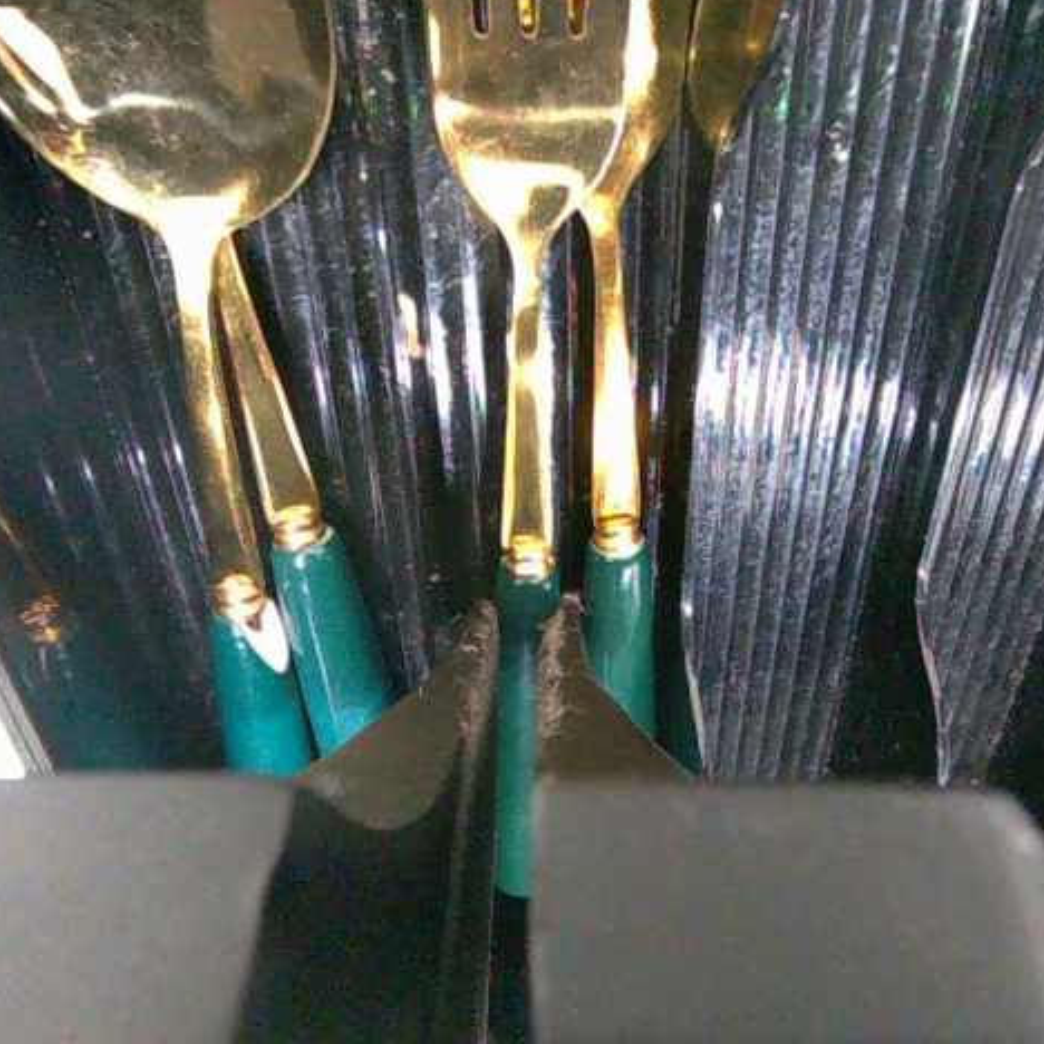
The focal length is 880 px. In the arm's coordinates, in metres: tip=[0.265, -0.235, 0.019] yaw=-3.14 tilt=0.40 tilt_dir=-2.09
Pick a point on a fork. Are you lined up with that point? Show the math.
Fork: pixel (527, 56)
Spot straight below the gripper: (522, 609)
Gap right in the picture ~ 0.001 m
Gap up in the picture ~ 0.085 m
Picture right, in the arm's axes = (cos(yaw), sin(yaw)) = (cos(-3.14), sin(-3.14)) = (-1.000, -0.002)
Picture up, in the arm's axes = (-sin(yaw), cos(yaw)) = (0.002, -1.000)
Move = gap right * picture right + gap up * picture up = 0.001 * (-1.000, -0.002) + 0.085 * (0.002, -1.000) = (-0.001, -0.085) m
New position = tip + move = (0.265, -0.235) + (-0.001, -0.085) = (0.264, -0.320) m
Distance to move = sqrt((-0.001)**2 + (-0.085)**2) = 0.085 m
Lined up (within 0.02 m)? 0.085 >= 0.02, so no
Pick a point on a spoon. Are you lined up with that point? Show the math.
Spoon: pixel (186, 117)
Spot straight below the gripper: (522, 609)
Gap right in the picture ~ -0.038 m
Gap up in the picture ~ 0.079 m
Picture right, in the arm's axes = (cos(yaw), sin(yaw)) = (cos(-3.14), sin(-3.14)) = (-1.000, -0.002)
Picture up, in the arm's axes = (-sin(yaw), cos(yaw)) = (0.002, -1.000)
Move = gap right * picture right + gap up * picture up = -0.038 * (-1.000, -0.002) + 0.079 * (0.002, -1.000) = (0.038, -0.079) m
New position = tip + move = (0.265, -0.235) + (0.038, -0.079) = (0.303, -0.314) m
Distance to move = sqrt(0.038**2 + (-0.079)**2) = 0.088 m
Lined up (within 0.02 m)? 0.088 >= 0.02, so no
